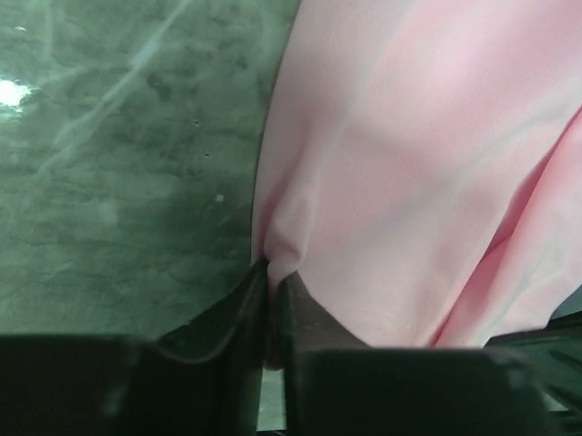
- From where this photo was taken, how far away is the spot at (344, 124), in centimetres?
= 13.0
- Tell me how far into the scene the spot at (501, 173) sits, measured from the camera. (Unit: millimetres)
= 163
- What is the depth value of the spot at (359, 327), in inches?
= 7.2
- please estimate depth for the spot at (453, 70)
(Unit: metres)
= 0.136
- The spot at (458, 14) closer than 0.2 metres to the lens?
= yes
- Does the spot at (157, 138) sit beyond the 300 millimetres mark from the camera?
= no
